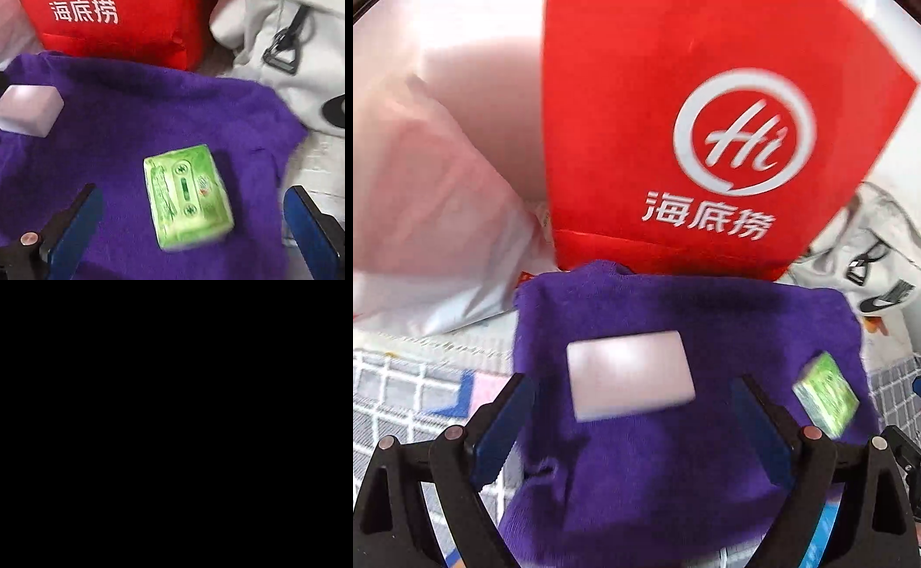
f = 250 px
* **Distance (the pale lilac block at [28, 109], the purple cloth at [115, 160]):** 109 millimetres
* **the green printed packet at [188, 197] camera range:** 182 millimetres
* **depth at the purple cloth at [115, 160]:** 231 millimetres
* **the pale lilac block at [28, 109] or the spot at pixel [239, 200] farther away:** The pale lilac block at [28, 109]
* **distance camera to the spot at pixel [127, 255]:** 183 millimetres
* **the spot at pixel [245, 119] vs the spot at pixel [317, 77] depth delta:** 35 millimetres
* **the spot at pixel [105, 228] depth estimate:** 197 millimetres
